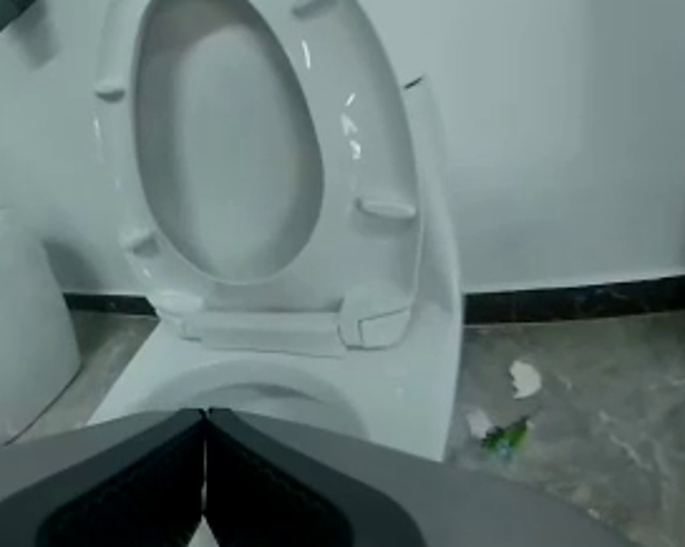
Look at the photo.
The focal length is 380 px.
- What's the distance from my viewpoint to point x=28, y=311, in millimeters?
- 786 millimeters.
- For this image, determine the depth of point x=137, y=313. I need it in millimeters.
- 1183 millimeters.
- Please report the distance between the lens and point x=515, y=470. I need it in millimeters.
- 646 millimeters.
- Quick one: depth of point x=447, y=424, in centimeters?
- 32.0 centimeters.
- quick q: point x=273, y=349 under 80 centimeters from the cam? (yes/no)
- Yes.
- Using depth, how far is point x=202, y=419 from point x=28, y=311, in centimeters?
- 104.6 centimeters.
